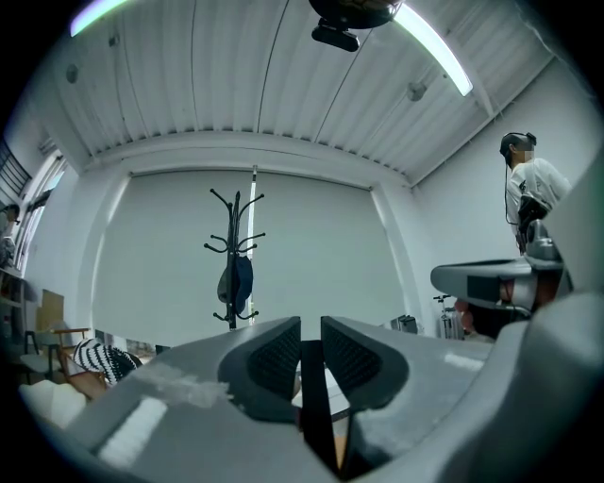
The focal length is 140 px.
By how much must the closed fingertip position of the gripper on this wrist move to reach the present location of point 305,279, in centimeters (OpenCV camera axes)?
(-1.1, 26.5, 113.0)

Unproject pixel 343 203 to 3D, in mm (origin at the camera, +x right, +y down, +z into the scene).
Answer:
(496, -527, 1766)

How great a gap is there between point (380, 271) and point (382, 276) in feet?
0.228

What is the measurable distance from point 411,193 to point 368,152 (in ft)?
3.974

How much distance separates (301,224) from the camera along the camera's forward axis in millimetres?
1450

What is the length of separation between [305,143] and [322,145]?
0.808 ft

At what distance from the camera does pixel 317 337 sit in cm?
107.2

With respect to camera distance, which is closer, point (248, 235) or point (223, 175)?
point (248, 235)

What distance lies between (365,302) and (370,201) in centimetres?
144.1

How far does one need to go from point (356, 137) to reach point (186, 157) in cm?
210.6

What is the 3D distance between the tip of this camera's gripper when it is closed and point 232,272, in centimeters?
62.0

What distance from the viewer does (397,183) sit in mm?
2127

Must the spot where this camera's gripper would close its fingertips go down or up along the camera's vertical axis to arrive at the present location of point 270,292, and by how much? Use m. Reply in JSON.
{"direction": "down", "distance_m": 0.347}

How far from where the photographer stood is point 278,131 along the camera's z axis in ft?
4.661

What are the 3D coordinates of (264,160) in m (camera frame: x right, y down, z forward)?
(-0.481, -0.981, 1.499)

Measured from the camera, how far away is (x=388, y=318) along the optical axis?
4.361 feet

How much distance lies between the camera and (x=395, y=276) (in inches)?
62.10

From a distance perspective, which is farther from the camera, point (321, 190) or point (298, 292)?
point (321, 190)

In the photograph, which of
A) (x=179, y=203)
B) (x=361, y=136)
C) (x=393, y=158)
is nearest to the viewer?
(x=179, y=203)

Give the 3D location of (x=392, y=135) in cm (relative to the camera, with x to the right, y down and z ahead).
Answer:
(118.3, -149.2, 148.6)

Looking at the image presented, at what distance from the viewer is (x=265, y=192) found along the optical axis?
1.466 metres

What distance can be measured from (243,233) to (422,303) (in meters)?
2.088

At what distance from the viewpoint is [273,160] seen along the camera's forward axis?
59.96 inches

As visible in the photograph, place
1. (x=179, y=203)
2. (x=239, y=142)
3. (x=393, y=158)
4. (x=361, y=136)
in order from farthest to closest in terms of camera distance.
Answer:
(x=393, y=158)
(x=361, y=136)
(x=239, y=142)
(x=179, y=203)

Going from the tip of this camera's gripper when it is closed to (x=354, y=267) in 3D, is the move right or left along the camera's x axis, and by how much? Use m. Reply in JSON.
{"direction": "right", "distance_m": 0.505}

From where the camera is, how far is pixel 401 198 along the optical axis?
1.979 m

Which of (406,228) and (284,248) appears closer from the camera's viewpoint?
(284,248)
